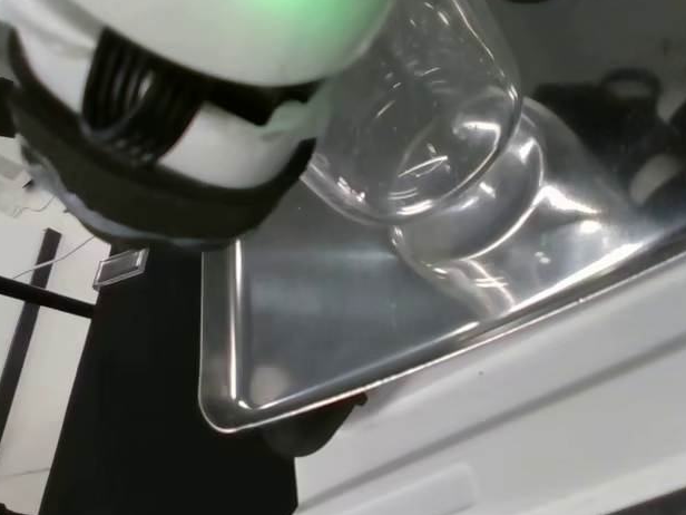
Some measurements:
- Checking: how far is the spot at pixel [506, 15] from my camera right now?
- 183 mm.
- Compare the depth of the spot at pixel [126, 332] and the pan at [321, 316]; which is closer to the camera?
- The pan at [321, 316].
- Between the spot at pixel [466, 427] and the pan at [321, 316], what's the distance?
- 46 mm.
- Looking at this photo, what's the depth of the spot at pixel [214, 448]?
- 277 mm.
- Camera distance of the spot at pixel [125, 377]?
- 346 mm.
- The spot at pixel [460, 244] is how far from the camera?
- 157 mm.
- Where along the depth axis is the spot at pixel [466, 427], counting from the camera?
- 148 mm.
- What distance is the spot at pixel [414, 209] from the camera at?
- 169 mm.
